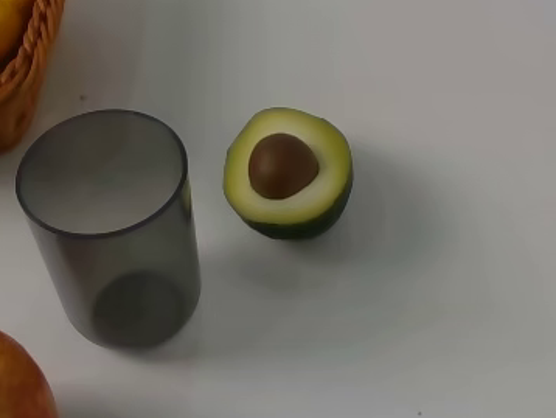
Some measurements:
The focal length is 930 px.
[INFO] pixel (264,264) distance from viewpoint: 0.461 metres
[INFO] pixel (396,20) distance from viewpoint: 0.578 metres
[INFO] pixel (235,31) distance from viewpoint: 0.577 metres
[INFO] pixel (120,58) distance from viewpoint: 0.564 metres
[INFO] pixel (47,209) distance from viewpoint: 0.365 metres
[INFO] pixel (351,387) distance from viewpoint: 0.417 metres
